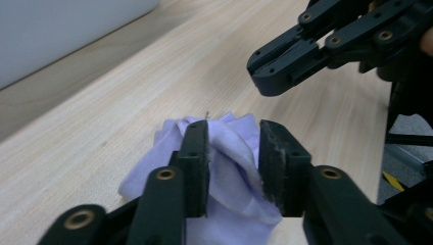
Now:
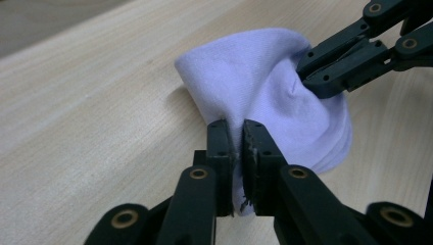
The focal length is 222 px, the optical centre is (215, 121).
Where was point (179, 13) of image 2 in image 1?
[130, 91]
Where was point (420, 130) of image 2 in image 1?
[362, 161]
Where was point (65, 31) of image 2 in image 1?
[23, 128]
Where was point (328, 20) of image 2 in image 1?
hidden
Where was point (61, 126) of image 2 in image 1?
[17, 224]
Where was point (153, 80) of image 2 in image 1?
[107, 161]
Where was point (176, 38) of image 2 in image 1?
[128, 116]
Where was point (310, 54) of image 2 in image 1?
moved
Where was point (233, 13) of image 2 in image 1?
[181, 81]
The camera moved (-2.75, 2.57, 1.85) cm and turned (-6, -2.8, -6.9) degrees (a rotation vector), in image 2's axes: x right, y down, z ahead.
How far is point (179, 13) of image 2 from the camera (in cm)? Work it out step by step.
Match in image 1: (130, 91)
Lens distortion: small
Corrected for the turn = (130, 91) rotated by (6, 2.8, 6.9) degrees = (146, 58)
Disparity in y = 58 - 13 = 45 px
Pixels from centre = 58 - 121 = -63 px
Depth = (focal length × move down - pixels from centre × move ahead) / disparity = (222 × 2.57 - (-63) × 1.85) / 45 = (570.54 - (-116.55)) / 45 = 687.09 / 45 = 15.3 cm
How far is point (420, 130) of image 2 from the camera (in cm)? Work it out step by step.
Match in image 1: (362, 161)
Lens distortion: small
Corrected for the turn = (362, 161) rotated by (6, 2.8, 6.9) degrees = (371, 157)
Disparity in x = 371 - 420 = -49 px
Pixels from centre = 371 - 215 = 156 px
Depth = (focal length × move right - pixels from centre × move ahead) / disparity = (222 × (-2.75) - 156 × 1.85) / (-49) = (-610.5 - 288.6) / (-49) = -899.1 / (-49) = 18.3 cm
